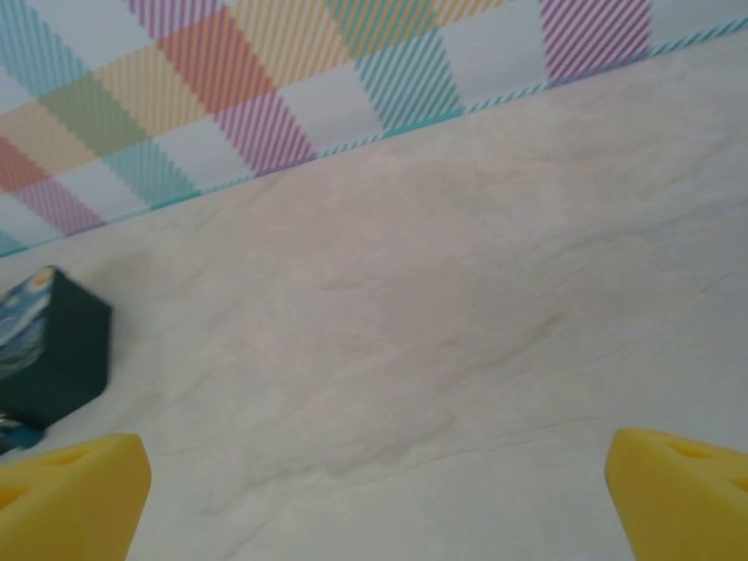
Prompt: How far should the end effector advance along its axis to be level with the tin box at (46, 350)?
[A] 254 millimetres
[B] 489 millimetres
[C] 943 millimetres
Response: [A] 254 millimetres

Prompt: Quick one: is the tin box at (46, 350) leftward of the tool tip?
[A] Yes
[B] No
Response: [A] Yes

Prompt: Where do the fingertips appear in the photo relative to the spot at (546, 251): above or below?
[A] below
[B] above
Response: [A] below

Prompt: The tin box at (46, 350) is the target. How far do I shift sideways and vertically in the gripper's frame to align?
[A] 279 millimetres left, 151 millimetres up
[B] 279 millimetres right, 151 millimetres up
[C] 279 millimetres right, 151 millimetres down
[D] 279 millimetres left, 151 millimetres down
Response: [D] 279 millimetres left, 151 millimetres down

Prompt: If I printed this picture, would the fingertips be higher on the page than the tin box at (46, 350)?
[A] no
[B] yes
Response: [A] no

